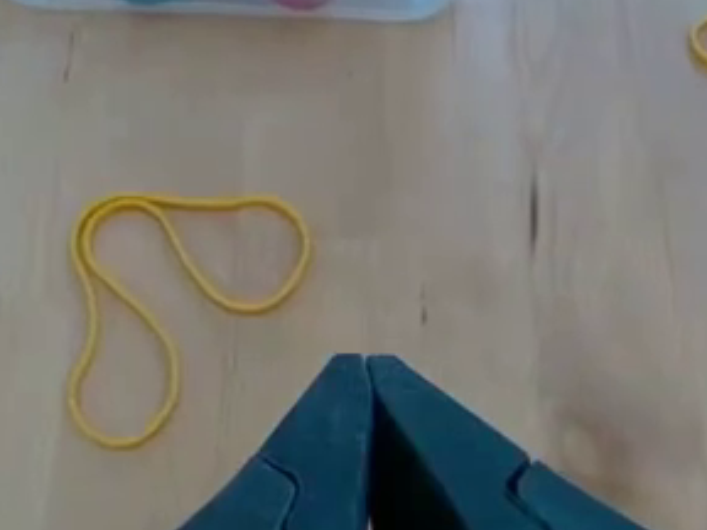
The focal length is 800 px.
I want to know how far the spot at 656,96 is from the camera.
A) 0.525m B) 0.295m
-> B)
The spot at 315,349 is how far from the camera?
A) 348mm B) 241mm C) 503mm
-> B)
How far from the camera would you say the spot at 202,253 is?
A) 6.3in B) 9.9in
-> B)
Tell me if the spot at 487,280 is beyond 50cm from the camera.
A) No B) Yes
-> A)
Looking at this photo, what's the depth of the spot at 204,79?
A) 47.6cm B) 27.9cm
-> B)
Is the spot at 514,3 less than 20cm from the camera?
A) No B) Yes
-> A)
